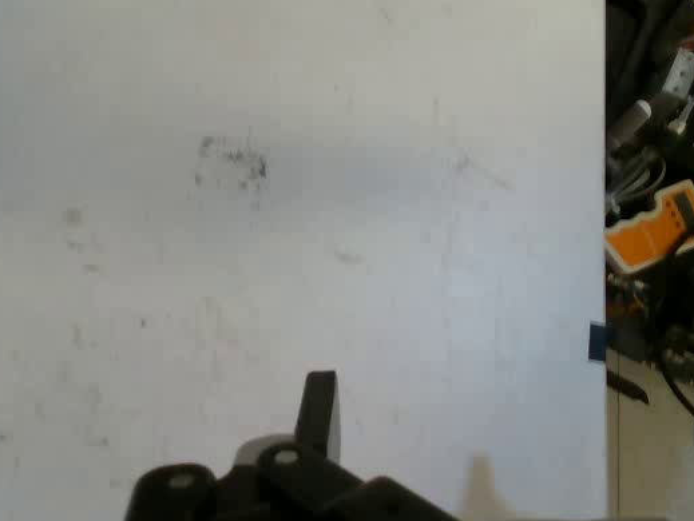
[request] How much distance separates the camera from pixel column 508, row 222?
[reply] About 38.0 cm.
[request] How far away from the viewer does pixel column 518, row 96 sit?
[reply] About 39.0 cm.
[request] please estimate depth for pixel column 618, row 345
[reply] About 75.8 cm.
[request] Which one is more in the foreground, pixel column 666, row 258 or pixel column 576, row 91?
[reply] Pixel column 576, row 91.
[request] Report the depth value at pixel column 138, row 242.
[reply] About 38.1 cm.
